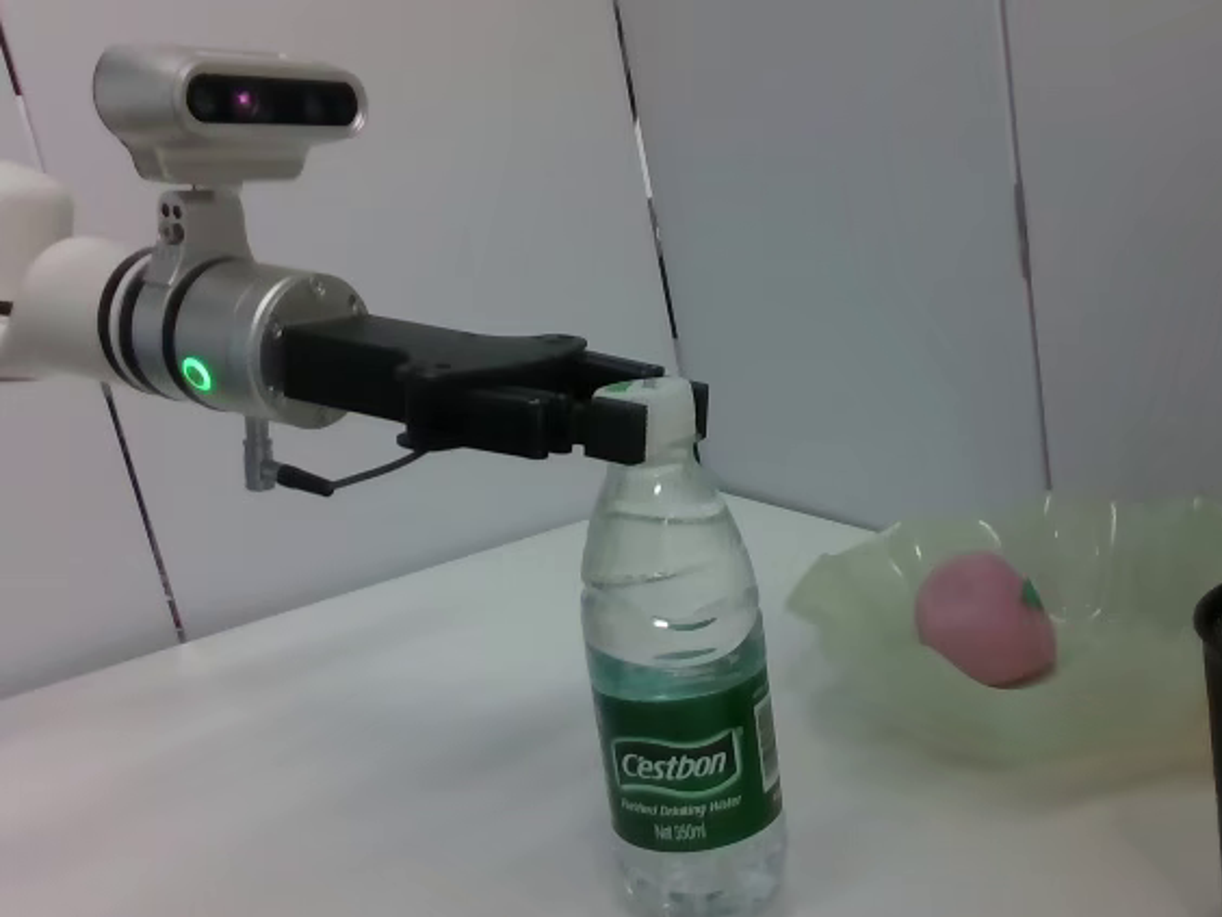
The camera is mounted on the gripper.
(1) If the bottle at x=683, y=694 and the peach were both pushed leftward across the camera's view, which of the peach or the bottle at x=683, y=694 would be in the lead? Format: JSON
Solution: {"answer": "the bottle"}
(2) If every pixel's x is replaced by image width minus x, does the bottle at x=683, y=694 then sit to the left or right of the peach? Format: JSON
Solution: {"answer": "right"}
